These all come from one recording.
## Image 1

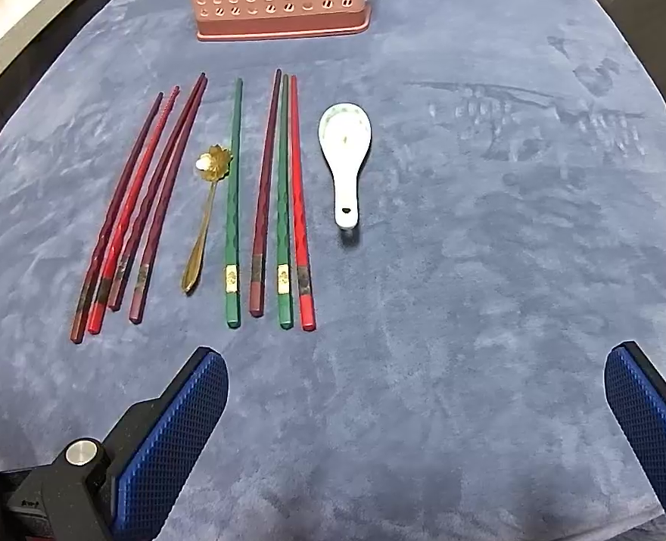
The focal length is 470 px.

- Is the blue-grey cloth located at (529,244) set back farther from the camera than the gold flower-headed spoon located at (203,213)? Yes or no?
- no
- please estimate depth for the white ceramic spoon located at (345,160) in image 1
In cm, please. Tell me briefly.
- The depth is 31.9 cm.
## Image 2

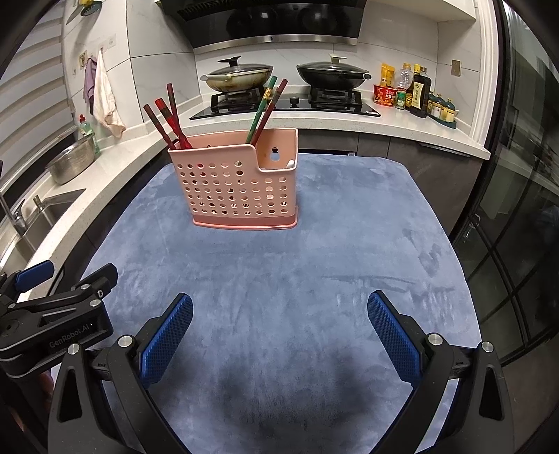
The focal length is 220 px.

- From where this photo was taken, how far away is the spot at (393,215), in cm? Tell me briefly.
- Estimated at 36.2 cm.
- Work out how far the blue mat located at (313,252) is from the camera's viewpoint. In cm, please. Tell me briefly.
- I'd estimate 31.6 cm.
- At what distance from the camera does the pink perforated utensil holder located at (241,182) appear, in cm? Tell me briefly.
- Depth: 29.7 cm.
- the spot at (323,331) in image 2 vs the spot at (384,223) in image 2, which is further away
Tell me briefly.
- The spot at (384,223) in image 2 is the more distant one.
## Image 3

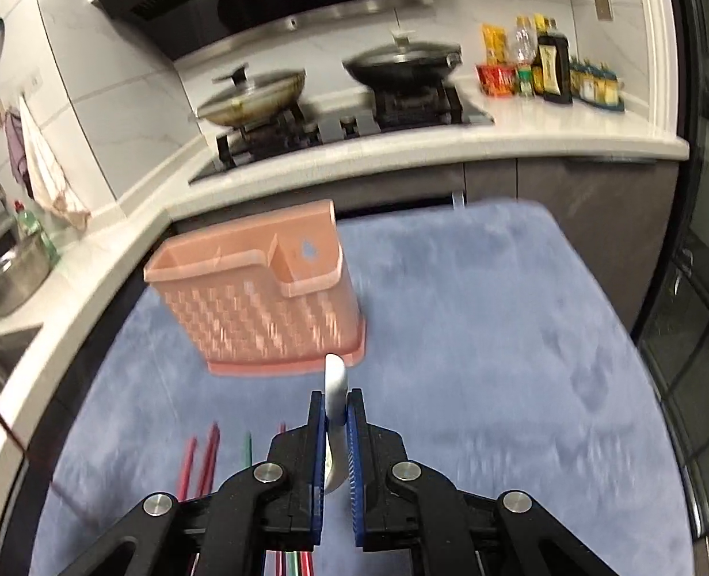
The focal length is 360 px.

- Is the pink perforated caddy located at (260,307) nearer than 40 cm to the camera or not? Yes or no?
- yes
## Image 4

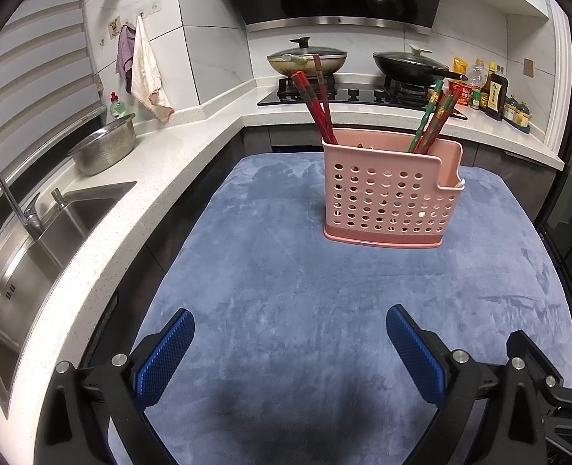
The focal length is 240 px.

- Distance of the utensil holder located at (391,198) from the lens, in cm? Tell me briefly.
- It's 26.7 cm away.
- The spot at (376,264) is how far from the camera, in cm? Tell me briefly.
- Approximately 30.3 cm.
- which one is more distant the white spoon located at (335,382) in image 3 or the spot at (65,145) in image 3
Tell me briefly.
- The spot at (65,145) in image 3 is farther.
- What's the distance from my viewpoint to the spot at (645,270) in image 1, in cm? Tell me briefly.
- 25.2 cm from the camera.
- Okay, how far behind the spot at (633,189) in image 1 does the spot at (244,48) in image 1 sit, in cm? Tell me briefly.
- I'd say 14.4 cm.
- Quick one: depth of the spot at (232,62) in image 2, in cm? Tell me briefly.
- Looks like 71.2 cm.
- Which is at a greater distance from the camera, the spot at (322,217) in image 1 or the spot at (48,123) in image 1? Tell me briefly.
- The spot at (48,123) in image 1 is more distant.
